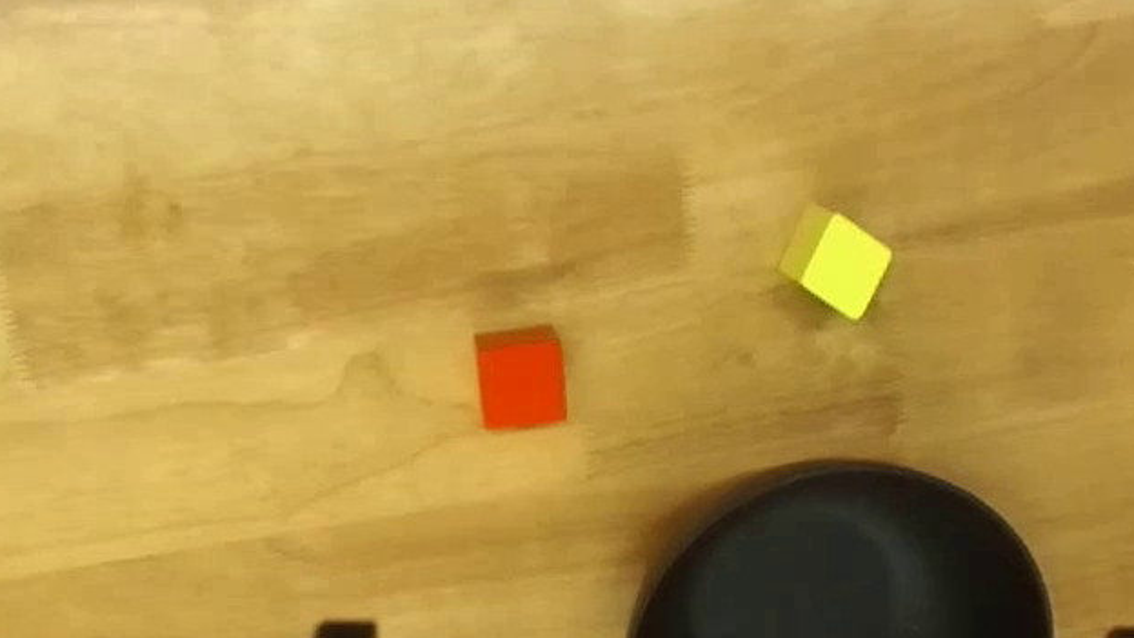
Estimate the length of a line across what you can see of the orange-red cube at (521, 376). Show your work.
True span ≈ 3.9 cm
Edge pixels: (516, 330), (527, 427)
Span in pixels = √((527 - 516)² + (427 - 330)²) = 98 px
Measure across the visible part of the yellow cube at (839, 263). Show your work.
True span ≈ 3.8 cm
Edge pixels: (795, 235), (878, 288)
Span in pixels = √((878 - 795)² + (288 - 235)²) = 98 px
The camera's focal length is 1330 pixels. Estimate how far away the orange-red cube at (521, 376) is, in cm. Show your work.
Distance = focal length · true span / span in pixels = 1330 · 3.9 / 98 = 52.9 cm
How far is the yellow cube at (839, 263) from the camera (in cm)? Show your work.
Distance = focal length · true span / span in pixels = 1330 · 3.8 / 98 = 51.6 cm
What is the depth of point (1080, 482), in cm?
56.9
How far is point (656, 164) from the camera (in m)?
0.517
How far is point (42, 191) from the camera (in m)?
0.511
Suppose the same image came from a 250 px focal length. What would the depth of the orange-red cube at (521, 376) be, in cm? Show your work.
Distance = focal length · true span / span in pixels = 250 · 3.9 / 98 = 9.9 cm
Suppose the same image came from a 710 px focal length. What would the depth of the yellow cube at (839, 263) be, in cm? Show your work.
Distance = focal length · true span / span in pixels = 710 · 3.8 / 98 = 27.5 cm
